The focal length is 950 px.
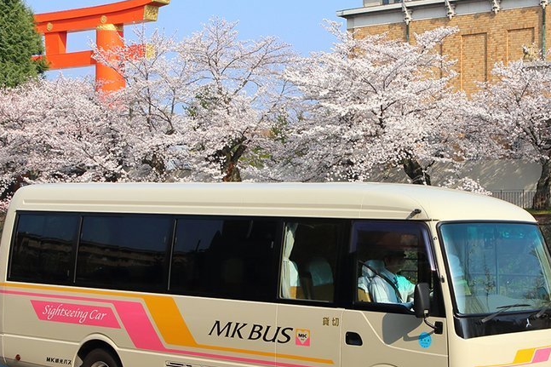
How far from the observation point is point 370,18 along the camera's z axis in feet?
222

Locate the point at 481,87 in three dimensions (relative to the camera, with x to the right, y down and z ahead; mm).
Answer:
(8857, -4139, 40601)

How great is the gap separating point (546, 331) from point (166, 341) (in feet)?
13.7

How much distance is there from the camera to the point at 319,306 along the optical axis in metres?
9.52

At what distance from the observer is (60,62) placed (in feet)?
171

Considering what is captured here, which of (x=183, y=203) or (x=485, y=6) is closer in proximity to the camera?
(x=183, y=203)

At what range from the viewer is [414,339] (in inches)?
347

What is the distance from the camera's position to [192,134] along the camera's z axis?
3220 cm

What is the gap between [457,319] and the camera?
855cm

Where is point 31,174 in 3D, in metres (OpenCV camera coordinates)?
(-9.47, -0.36, 37.75)

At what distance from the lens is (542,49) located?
5934 cm

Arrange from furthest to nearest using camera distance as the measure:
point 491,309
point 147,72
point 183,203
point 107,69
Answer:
point 107,69 > point 147,72 > point 183,203 > point 491,309

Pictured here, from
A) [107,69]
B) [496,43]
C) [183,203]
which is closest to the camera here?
[183,203]

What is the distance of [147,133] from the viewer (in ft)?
109

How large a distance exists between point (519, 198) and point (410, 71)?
6814 millimetres

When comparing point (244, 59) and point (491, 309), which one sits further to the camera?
point (244, 59)

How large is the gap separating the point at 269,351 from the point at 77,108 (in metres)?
25.8

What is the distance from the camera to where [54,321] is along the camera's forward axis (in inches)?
469

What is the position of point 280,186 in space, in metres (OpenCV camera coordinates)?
(0.06, 0.04, 10.24)

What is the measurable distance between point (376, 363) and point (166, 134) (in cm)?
2472

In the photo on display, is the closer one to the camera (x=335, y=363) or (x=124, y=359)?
(x=335, y=363)

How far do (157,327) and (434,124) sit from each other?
69.0ft

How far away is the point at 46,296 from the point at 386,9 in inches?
2254
